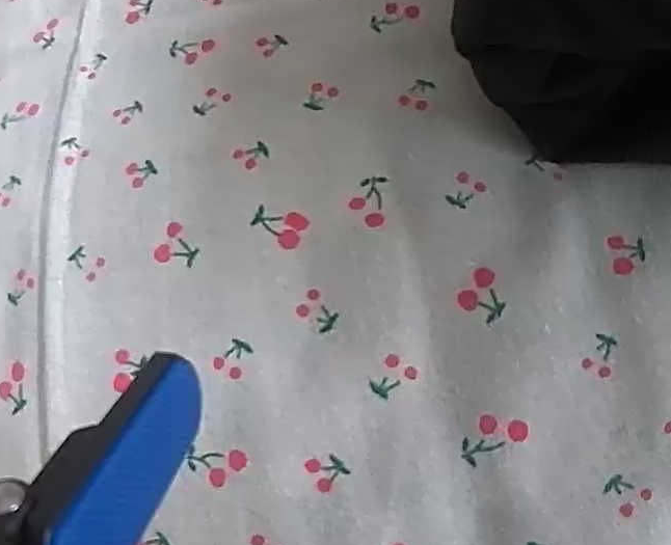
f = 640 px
Point (132, 360) — depth? Measure in meters.
=> 0.211
distance camera point (42, 351)
Measure in meters.
=> 0.216
Is point (66, 359) farther from the camera than point (121, 70)? True or false?
=> false
What's the range from the camera to point (227, 317)? Measure in meters.
=> 0.213
In this picture, how far from the camera is point (634, 283)? Measure in meters.
=> 0.190
What's the depth of point (318, 255) in this frame? Measure in meters.
=> 0.214
Report the point-to-point distance between point (634, 283) and point (227, 317). Measure in meters.
=> 0.134
